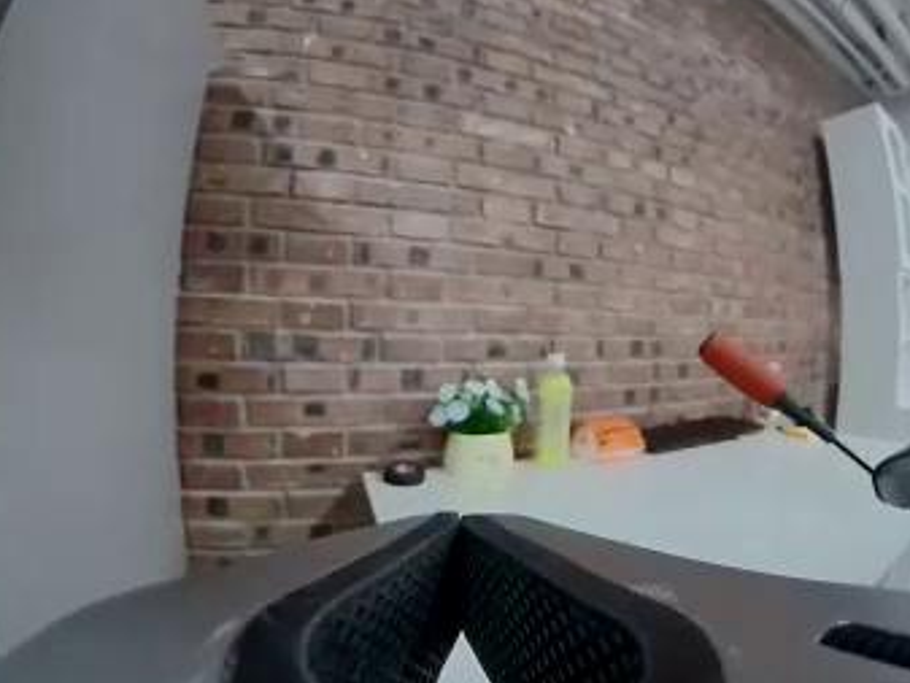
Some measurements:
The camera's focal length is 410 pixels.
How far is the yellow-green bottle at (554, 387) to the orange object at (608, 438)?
approx. 17.8 cm

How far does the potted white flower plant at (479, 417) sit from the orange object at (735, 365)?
approx. 51.3 cm

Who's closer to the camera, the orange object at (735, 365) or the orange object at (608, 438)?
the orange object at (735, 365)

